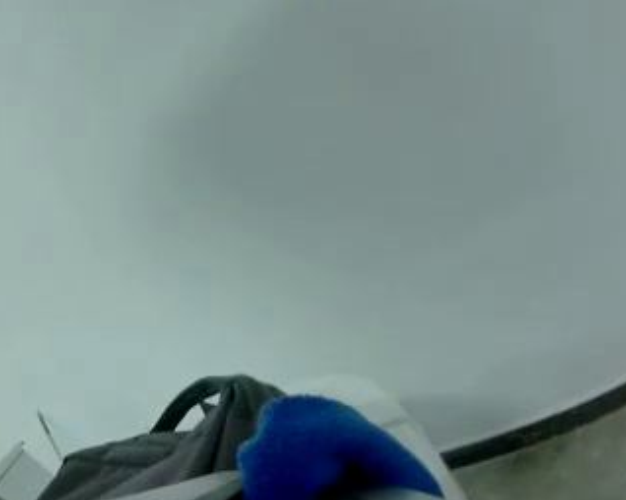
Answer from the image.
range to the surface at (207, 107): 429 mm
range to the surface at (351, 146): 425 mm
range to the surface at (506, 390): 507 mm
range to the surface at (138, 378): 643 mm
range to the surface at (270, 176): 455 mm
